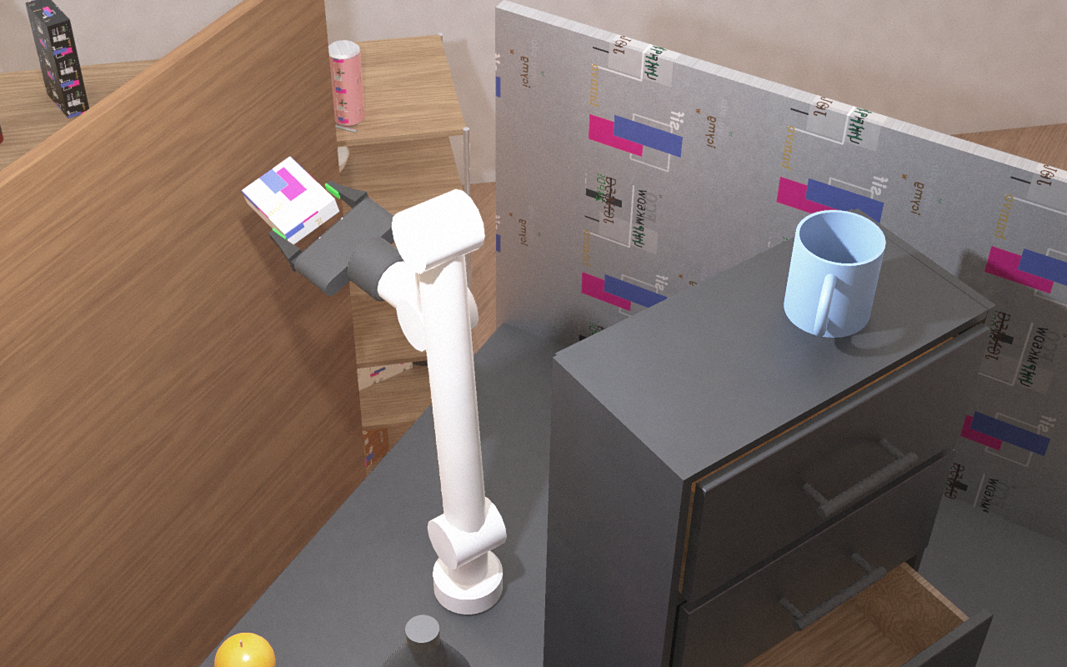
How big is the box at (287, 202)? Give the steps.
True size ≈ 7.4 cm
Edges: (267, 223), (312, 178)
Size in the image = √((312 - 267)² + (223 - 178)²) = 64 px
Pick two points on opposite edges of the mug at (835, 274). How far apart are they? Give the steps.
True size ≈ 7.5 cm
Edges: (790, 267), (877, 281)
Size in the image = √((877 - 790)² + (281 - 267)²) = 88 px
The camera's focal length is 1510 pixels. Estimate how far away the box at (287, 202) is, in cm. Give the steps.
Depth = focal length × true size / size in the image = 1510 × 7.4 / 64 = 174.6 cm
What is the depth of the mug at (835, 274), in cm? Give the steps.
Depth = focal length × true size / size in the image = 1510 × 7.5 / 88 = 128.7 cm
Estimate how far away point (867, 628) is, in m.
1.70
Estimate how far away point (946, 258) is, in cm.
165.3
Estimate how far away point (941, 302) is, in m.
1.38
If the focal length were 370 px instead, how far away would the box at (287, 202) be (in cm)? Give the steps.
Depth = focal length × true size / size in the image = 370 × 7.4 / 64 = 42.8 cm
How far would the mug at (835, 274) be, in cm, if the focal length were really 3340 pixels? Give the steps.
Depth = focal length × true size / size in the image = 3340 × 7.5 / 88 = 284.7 cm
